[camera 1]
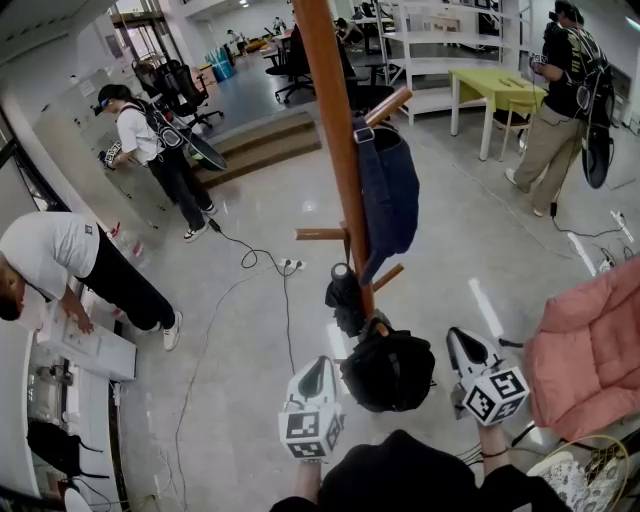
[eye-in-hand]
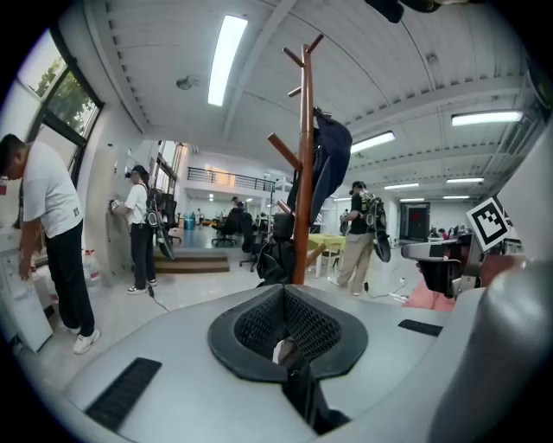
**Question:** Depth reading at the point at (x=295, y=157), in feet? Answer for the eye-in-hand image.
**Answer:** 0.8

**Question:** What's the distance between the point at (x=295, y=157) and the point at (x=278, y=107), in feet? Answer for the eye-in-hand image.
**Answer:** 7.7

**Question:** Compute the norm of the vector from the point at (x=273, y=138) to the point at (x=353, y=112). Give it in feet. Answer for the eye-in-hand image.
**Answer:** 8.2

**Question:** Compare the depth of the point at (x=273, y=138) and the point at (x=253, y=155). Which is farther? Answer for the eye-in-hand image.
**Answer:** point at (x=253, y=155)

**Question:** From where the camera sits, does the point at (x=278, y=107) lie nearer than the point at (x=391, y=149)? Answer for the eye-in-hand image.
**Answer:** Yes

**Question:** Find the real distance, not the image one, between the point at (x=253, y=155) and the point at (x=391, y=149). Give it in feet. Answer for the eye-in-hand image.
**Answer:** 11.8

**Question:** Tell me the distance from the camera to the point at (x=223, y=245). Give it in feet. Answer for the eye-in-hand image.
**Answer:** 10.4

